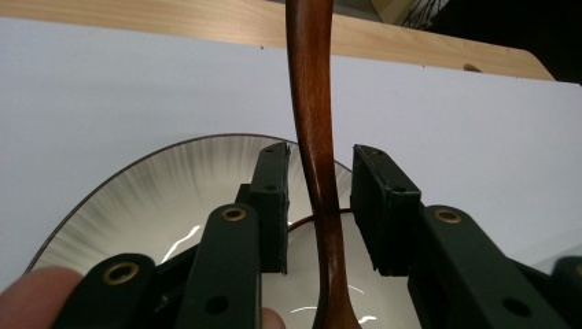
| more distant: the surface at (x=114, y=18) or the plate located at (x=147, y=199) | the surface at (x=114, y=18) |
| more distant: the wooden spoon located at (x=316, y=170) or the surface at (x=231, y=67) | the surface at (x=231, y=67) |
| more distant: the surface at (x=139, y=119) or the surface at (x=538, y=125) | the surface at (x=538, y=125) |
